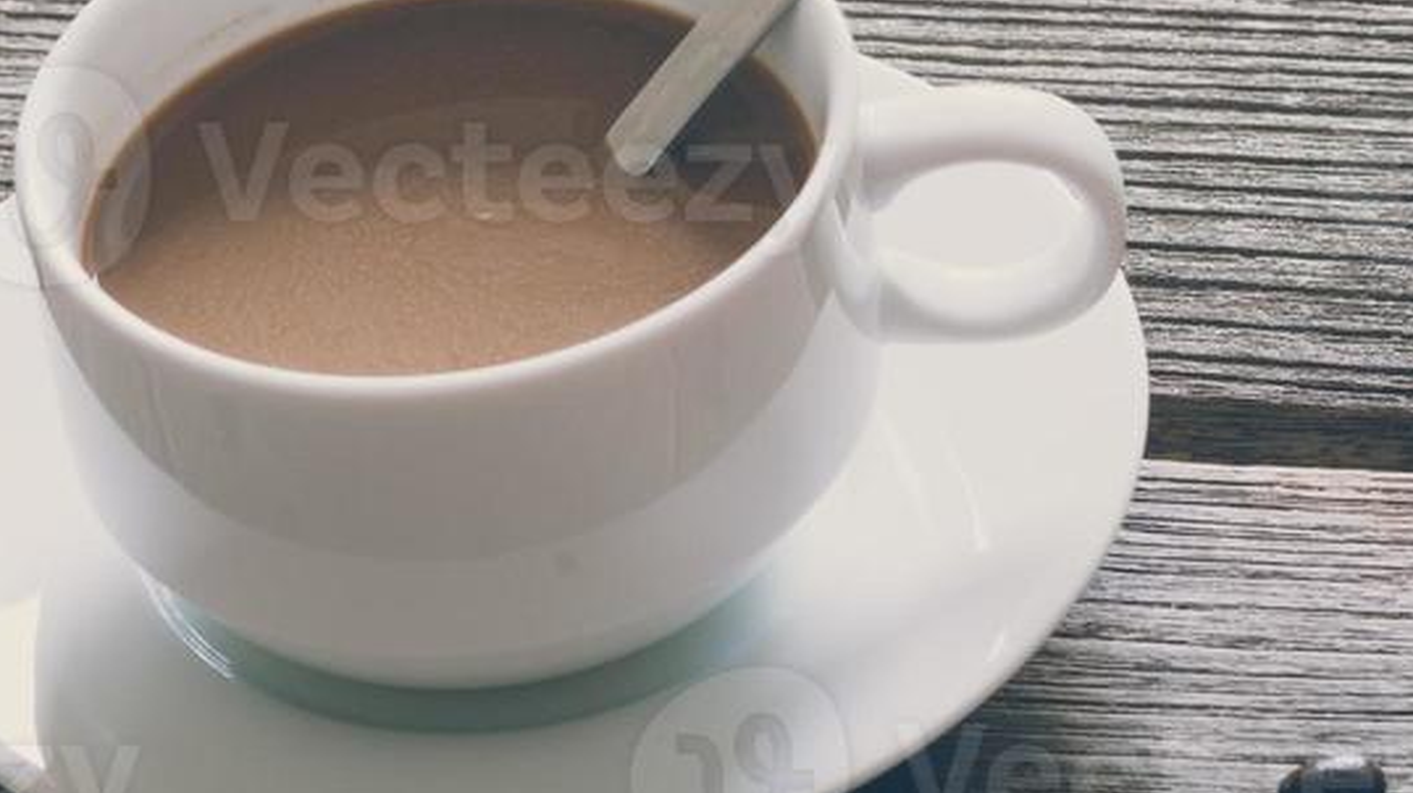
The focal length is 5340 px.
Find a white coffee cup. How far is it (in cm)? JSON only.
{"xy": [550, 434], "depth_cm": 51.4}
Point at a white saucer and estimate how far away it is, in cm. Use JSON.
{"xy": [502, 762], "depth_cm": 53.8}
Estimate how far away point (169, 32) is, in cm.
55.7
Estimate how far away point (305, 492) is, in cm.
52.0
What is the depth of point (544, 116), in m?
0.55
